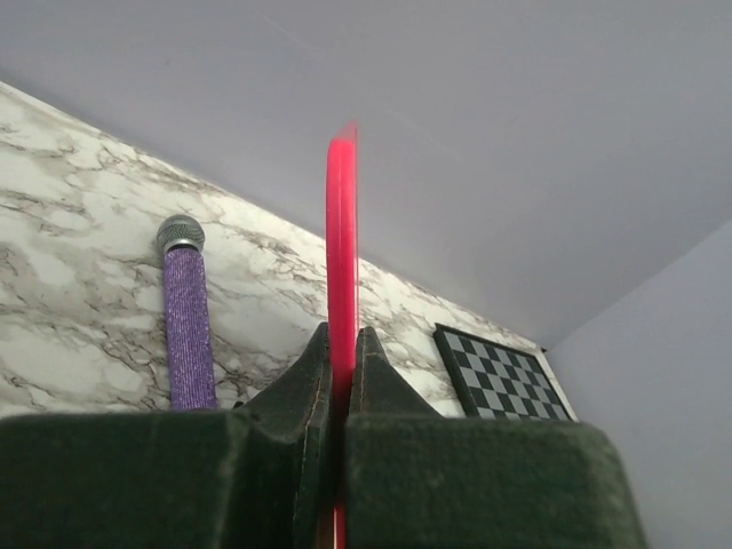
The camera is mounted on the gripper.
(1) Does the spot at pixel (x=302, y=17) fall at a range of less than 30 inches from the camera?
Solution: yes
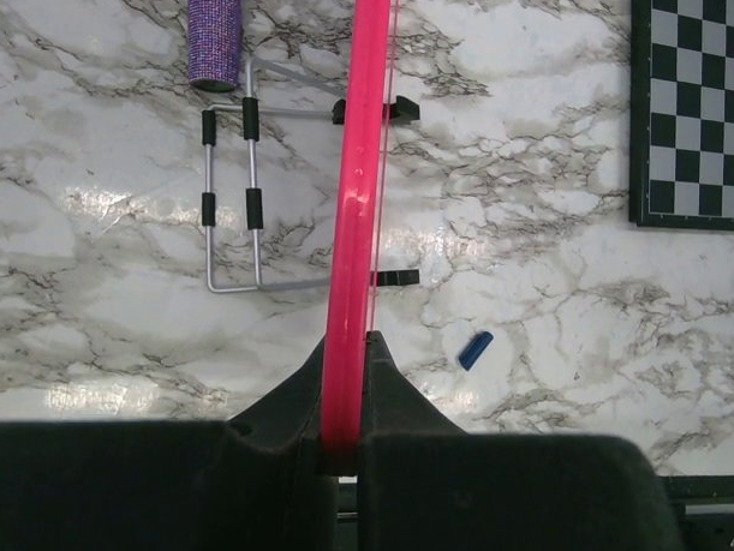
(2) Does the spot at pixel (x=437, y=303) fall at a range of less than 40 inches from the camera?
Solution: yes
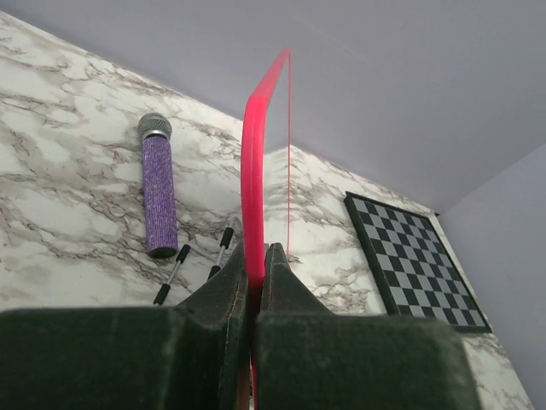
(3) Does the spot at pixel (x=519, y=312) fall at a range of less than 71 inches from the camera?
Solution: yes
